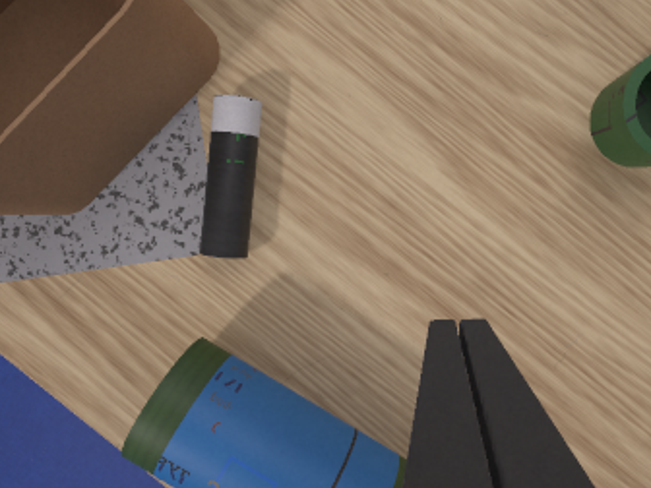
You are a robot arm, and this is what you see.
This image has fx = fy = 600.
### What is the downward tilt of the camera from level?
Around 83°

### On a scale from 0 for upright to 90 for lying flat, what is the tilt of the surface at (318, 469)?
Around 54°

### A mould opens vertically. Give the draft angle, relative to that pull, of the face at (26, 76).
Around 90°

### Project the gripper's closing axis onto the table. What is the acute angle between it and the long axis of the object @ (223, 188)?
Around 83°

